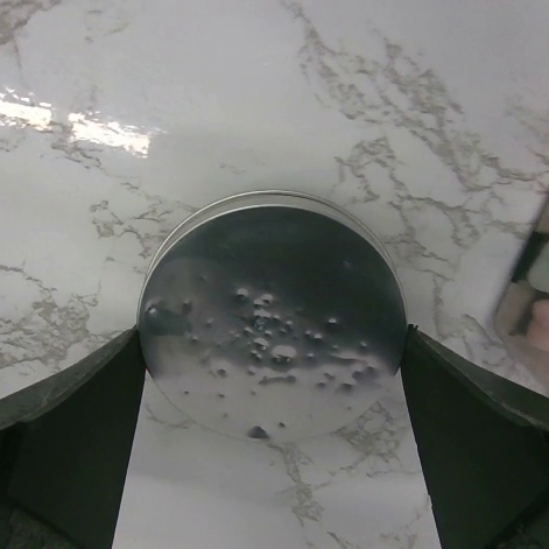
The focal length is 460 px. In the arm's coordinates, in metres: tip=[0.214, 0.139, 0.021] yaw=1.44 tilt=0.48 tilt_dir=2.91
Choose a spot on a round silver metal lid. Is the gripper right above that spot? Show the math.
Round silver metal lid: pixel (276, 305)
Where the gripper would land: (274, 344)
Error right in the image ~ 0.000 m
Error up in the image ~ 0.019 m
Image right, in the arm's axes = (cos(yaw), sin(yaw)) = (cos(1.44), sin(1.44)) = (0.130, 0.991)
Image up, in the arm's axes = (-sin(yaw), cos(yaw)) = (-0.991, 0.130)
Move = error right * image right + error up * image up = 0.000 * (0.130, 0.991) + 0.019 * (-0.991, 0.130) = (-0.019, 0.002) m
Goal = tip + move = (0.214, 0.139) + (-0.019, 0.002) = (0.195, 0.141) m
Distance to move = sqrt((-0.019)**2 + 0.002**2) = 0.019 m
Lined up (within 0.02 m)? 0.019 < 0.02, so yes
